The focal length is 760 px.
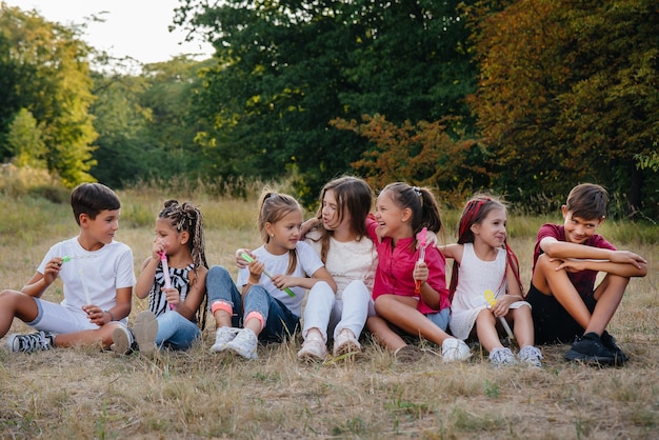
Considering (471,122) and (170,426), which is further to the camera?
(471,122)

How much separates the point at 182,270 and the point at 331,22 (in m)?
15.6

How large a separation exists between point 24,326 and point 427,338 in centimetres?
287

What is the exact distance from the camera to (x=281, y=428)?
9.72 ft

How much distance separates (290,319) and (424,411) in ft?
5.72

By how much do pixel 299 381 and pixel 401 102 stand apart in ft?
46.2

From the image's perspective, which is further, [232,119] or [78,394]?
[232,119]

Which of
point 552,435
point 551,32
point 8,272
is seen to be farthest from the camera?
point 551,32

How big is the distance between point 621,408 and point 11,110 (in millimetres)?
30323

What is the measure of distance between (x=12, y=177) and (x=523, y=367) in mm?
16765

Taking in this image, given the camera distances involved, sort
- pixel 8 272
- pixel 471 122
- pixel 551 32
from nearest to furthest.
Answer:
pixel 8 272 → pixel 551 32 → pixel 471 122

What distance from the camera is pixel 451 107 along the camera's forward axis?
16875 mm

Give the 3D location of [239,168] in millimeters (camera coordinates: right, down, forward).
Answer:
(-3248, -1842, 27469)

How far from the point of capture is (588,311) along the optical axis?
14.0ft

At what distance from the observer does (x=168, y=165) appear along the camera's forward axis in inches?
1441

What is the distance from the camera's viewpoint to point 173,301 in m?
4.45

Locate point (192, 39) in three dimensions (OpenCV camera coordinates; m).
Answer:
(-3.65, -4.80, 20.25)

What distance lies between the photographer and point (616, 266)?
411 cm

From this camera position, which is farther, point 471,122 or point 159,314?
point 471,122

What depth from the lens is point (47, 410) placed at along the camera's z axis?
3.25 m

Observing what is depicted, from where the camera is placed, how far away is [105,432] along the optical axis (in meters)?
2.98

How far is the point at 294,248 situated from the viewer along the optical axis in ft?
15.6

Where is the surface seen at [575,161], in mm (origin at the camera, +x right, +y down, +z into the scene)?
(4084, -971, 12648)
